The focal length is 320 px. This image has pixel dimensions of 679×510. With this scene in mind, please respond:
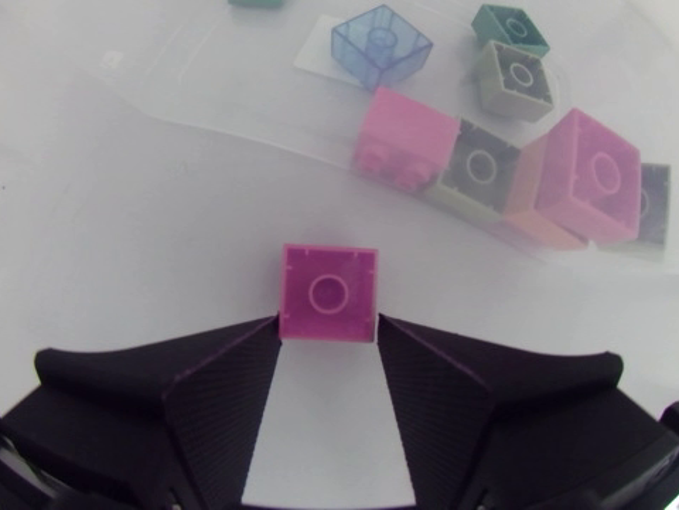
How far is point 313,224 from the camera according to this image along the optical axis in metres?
0.13

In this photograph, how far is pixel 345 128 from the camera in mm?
131

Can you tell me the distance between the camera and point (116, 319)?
11.7cm

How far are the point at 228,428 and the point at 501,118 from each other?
0.17m

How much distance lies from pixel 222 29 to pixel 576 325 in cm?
24.4

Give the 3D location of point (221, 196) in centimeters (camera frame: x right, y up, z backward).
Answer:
(-4.9, 2.4, -12.5)

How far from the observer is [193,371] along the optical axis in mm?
56

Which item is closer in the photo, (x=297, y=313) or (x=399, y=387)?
(x=399, y=387)

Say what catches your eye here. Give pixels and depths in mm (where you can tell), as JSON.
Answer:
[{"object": "clear container", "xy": [190, 105]}, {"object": "red duplo brick", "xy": [328, 292], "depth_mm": 128}]

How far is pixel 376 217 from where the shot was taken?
0.425 ft

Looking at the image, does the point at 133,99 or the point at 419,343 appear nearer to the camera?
the point at 419,343

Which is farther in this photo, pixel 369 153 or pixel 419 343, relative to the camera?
pixel 369 153

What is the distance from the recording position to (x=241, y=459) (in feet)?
0.28

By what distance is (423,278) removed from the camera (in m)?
0.13

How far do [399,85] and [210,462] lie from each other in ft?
0.53

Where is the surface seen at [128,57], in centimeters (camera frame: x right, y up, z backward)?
(-11.9, 10.9, -12.6)

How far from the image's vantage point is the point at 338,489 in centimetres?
11.9

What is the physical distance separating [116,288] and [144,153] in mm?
63
